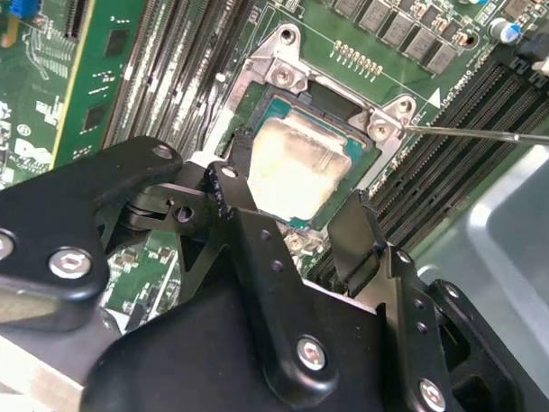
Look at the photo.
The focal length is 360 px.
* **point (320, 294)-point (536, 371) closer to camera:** point (320, 294)
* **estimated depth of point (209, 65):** 0.14 m
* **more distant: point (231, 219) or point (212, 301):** point (231, 219)
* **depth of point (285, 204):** 0.17 m
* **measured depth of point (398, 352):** 0.07 m
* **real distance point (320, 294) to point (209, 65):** 0.10 m
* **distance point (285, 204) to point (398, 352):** 0.10 m
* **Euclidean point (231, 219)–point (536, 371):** 0.12 m
